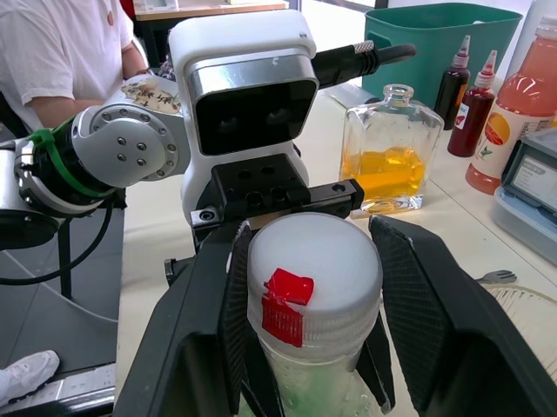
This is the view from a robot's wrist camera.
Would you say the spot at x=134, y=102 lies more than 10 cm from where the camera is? yep
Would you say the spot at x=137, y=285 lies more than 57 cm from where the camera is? nope
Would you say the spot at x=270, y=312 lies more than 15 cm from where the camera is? nope
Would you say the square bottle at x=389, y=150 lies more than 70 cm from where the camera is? nope
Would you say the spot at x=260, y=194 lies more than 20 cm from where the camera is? nope
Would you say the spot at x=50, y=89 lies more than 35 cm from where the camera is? yep
